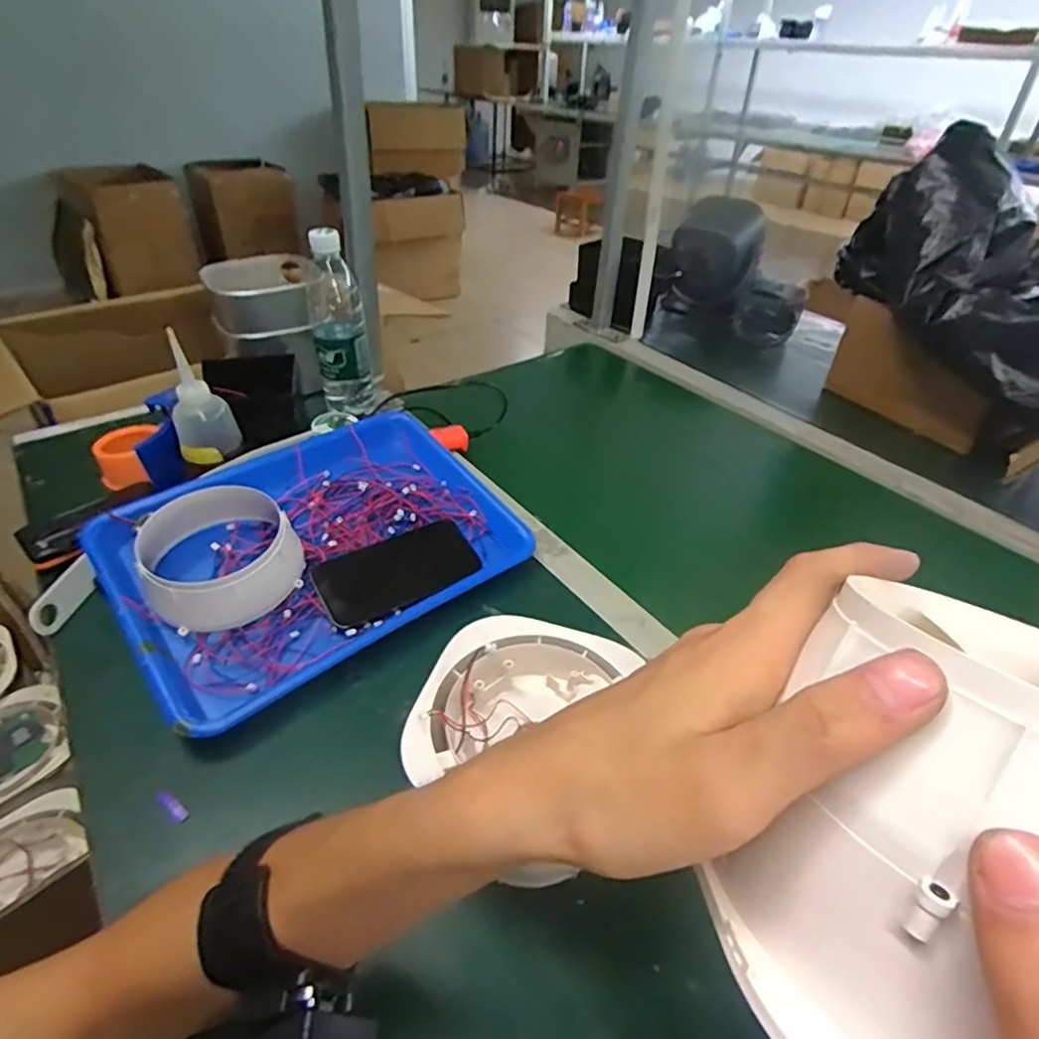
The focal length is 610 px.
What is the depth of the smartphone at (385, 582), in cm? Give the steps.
Edge pixels: (321, 602), (471, 545)
Physical span across the line of sight ≈ 14.7 cm
Span in the image = √((471 − 321)² + (602 − 545)²) = 160 px
Depth = focal length × physical span ÷ span in the image = 610 × 14.7 ÷ 160 = 56.0 cm
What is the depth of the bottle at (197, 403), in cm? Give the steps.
Edge pixels: (165, 330), (223, 462)
Physical span across the line of sight ≈ 15.2 cm
Span in the image = √((223 − 165)² + (462 − 330)²) = 144 px
Depth = focal length × physical span ÷ span in the image = 610 × 15.2 ÷ 144 = 64.4 cm
